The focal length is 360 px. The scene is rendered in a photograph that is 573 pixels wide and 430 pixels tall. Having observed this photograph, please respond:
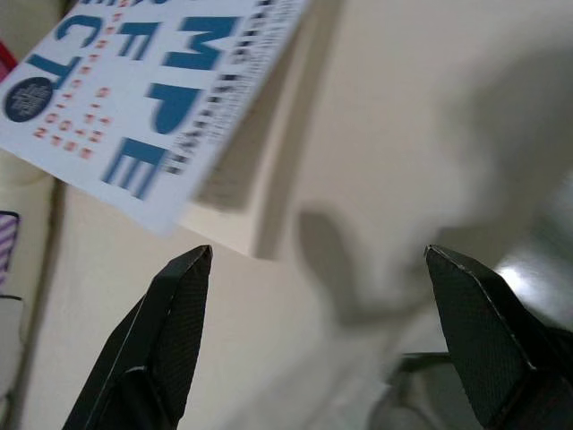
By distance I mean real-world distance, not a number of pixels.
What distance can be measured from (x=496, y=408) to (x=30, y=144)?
0.212 metres

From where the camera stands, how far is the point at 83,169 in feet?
0.520

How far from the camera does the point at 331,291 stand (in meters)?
0.171

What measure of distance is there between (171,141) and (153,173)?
0.015 metres

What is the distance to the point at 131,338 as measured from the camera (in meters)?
0.070

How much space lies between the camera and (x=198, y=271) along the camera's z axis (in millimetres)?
97

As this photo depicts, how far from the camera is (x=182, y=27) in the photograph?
16.7cm

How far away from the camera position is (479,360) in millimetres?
79

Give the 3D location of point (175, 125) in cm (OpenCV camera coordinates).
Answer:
(-4.5, -3.4, 14.6)

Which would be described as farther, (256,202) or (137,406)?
(256,202)

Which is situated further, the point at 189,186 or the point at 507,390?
the point at 189,186

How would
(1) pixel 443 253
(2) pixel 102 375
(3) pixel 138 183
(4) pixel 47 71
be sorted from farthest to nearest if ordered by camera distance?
(4) pixel 47 71, (3) pixel 138 183, (1) pixel 443 253, (2) pixel 102 375

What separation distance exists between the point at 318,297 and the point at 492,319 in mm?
105

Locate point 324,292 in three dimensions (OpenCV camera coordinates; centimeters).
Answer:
(1.8, 3.9, 17.2)

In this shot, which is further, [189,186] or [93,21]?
[93,21]

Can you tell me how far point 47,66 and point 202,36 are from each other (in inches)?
4.12

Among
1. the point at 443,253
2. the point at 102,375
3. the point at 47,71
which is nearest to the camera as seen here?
the point at 102,375

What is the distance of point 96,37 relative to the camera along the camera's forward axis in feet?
0.634

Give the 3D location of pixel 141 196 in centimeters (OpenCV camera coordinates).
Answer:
(-5.6, -0.5, 13.9)

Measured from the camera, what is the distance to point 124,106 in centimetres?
16.4

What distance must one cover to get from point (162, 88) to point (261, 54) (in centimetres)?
4.8

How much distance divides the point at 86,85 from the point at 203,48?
7.0 centimetres

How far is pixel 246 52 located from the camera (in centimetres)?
14.5
